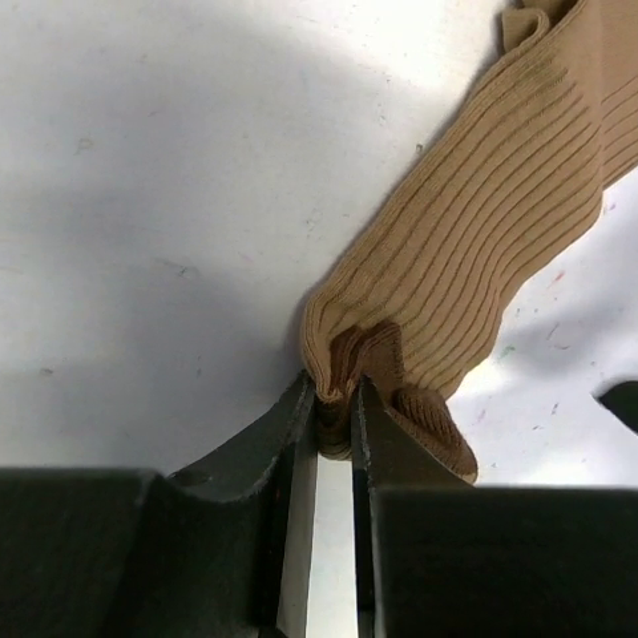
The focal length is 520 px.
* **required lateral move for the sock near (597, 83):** right
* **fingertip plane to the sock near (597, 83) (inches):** 3.5
